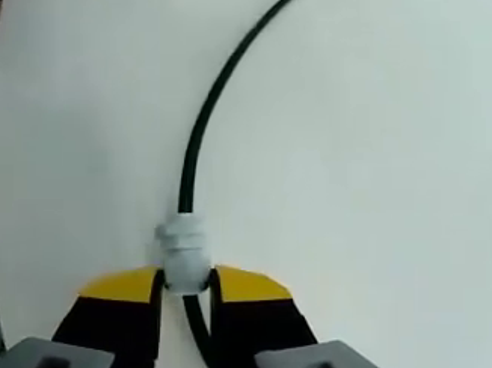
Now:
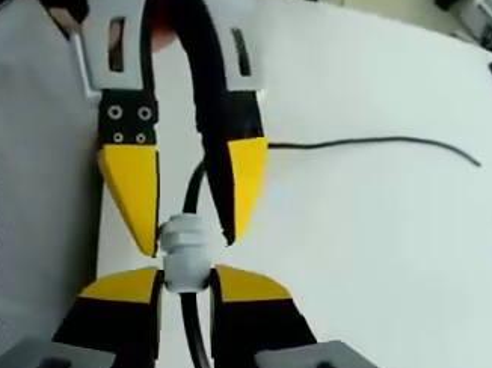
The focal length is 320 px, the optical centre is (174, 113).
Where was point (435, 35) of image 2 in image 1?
out of view
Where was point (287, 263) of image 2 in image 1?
[300, 193]
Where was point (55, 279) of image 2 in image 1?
out of view
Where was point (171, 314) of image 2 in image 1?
hidden
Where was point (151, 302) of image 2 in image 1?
on the gripper
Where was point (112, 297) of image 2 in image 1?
on the gripper
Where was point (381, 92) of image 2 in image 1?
out of view
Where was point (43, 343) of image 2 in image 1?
on the gripper
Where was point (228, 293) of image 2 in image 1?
on the gripper
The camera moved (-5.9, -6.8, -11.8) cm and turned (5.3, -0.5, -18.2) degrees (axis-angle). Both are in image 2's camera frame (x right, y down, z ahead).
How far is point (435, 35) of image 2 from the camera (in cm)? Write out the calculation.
Match in image 1: out of view, so can't triangulate
Depth ≈ 56.4 cm
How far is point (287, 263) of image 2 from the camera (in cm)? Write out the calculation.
Match in image 1: (300, 193)
Lens distortion: too large to triangulate
Depth ≈ 26.9 cm
